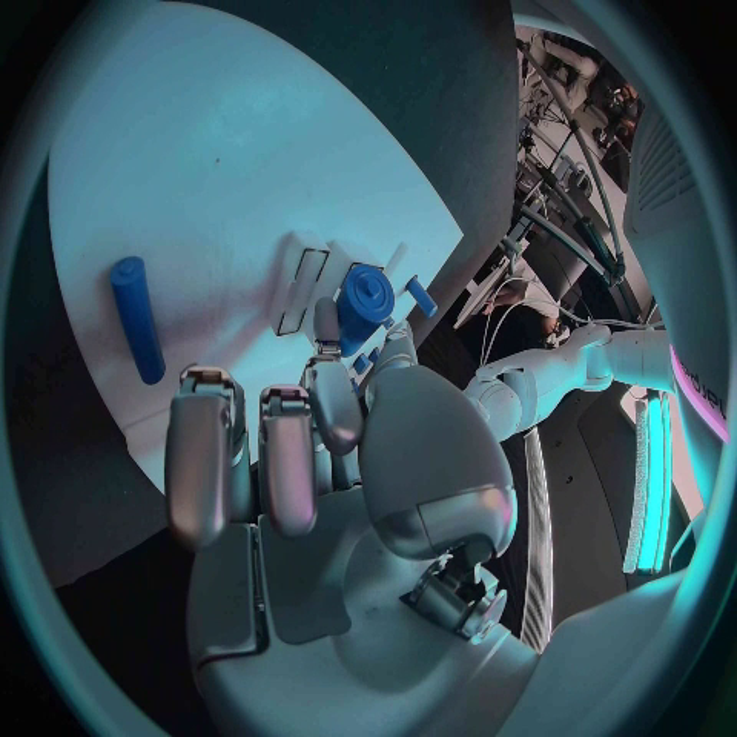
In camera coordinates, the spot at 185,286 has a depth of 7.0 cm.
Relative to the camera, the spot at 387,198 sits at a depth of 12.4 cm.
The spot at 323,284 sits 12.4 cm from the camera.
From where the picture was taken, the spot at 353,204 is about 11.0 cm away.
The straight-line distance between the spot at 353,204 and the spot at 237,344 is 10.2 cm.
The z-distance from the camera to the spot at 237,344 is 12.0 cm.
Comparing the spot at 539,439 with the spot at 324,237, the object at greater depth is the spot at 539,439.
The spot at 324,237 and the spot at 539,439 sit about 316.1 cm from each other.
